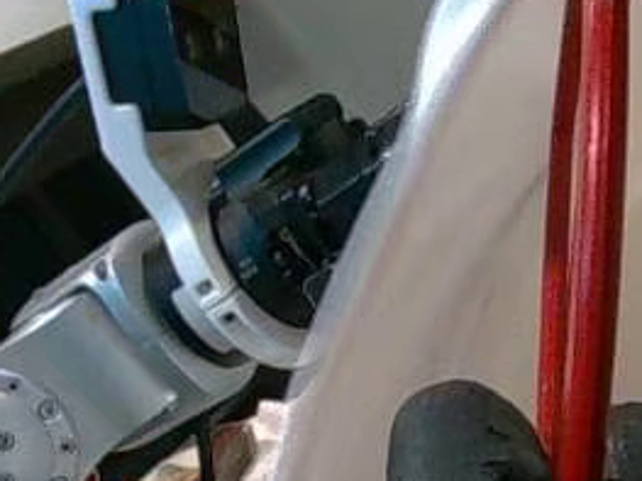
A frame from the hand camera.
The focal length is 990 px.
Input: Let me know whether the spot at <242, 242> is farther from the camera than 0.5 metres. True or false?
Output: False.
Input: I need to know which is nearer the camera, the spot at <211, 13> or the spot at <633, 472>.
Output: Between the spot at <211, 13> and the spot at <633, 472>, the lens is nearest to the spot at <633, 472>.
Input: Which sits further from the lens, the spot at <203, 418> or the spot at <211, 206>?
Output: Given the spot at <211, 206> and the spot at <203, 418>, the farther one from the lens is the spot at <203, 418>.
Input: depth of the spot at <357, 316>
Output: The distance between the lens and the spot at <357, 316> is 0.163 metres.
Input: Distance of the spot at <450, 433> from the lens?
Output: From the viewpoint of this photo, the spot at <450, 433> is 0.077 metres away.
Input: Not the pixel distance, the real one: how far is the spot at <357, 316> from the spot at <633, 472>?
Output: From the spot at <357, 316> to the spot at <633, 472> it is 0.091 metres.
